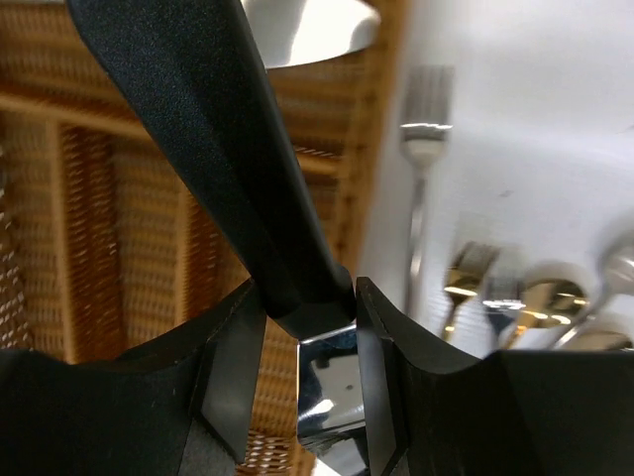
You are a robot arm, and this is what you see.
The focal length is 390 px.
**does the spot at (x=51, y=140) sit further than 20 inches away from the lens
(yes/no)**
no

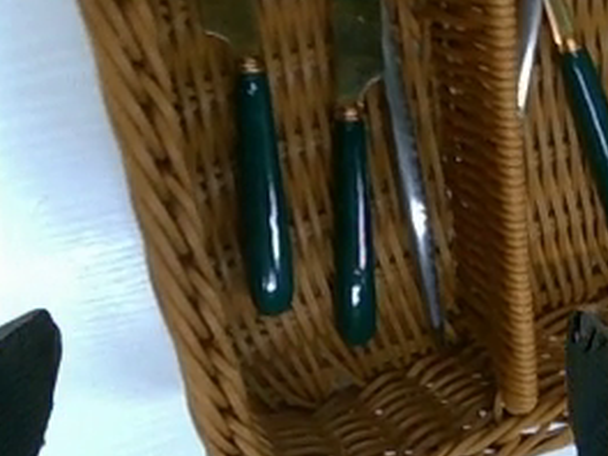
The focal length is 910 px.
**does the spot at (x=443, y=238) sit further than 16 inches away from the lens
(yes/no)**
no

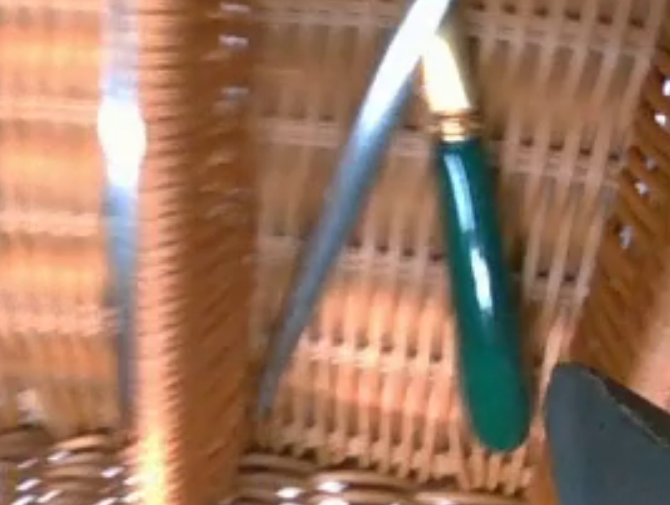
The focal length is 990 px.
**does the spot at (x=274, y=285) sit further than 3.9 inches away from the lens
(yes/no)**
yes

